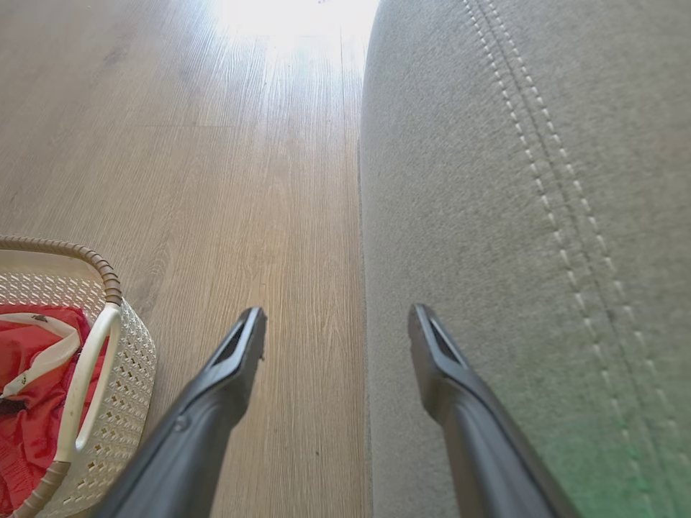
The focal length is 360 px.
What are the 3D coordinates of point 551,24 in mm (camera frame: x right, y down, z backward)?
(84, -96, -146)

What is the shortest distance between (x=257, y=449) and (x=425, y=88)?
0.367m

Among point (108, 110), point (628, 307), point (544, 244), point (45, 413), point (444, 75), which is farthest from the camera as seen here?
point (108, 110)

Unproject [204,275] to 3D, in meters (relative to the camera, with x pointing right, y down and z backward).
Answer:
(-0.188, 0.023, -0.471)

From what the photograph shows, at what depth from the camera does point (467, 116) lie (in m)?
0.165

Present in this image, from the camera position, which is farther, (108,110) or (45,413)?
(108,110)

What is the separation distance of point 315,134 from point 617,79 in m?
0.555

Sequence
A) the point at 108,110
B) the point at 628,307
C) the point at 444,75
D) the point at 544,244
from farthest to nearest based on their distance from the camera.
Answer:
the point at 108,110
the point at 444,75
the point at 544,244
the point at 628,307

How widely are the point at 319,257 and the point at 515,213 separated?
0.383 m

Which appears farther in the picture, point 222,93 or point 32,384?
point 222,93

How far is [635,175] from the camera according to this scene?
0.341 feet

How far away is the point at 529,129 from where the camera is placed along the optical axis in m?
0.135

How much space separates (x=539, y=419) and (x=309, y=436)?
32.5 cm

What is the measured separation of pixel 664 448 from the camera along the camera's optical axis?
0.080m

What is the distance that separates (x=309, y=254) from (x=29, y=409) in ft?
1.099

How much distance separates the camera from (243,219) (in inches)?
20.57

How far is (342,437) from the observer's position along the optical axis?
0.382 metres

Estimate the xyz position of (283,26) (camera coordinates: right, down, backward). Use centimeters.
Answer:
(-14.5, -54.3, -81.8)

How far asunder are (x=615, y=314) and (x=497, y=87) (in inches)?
4.21

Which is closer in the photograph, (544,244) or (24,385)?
(544,244)

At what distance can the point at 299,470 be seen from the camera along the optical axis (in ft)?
1.190

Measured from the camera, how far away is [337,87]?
0.703 metres

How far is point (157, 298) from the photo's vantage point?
1.471 feet
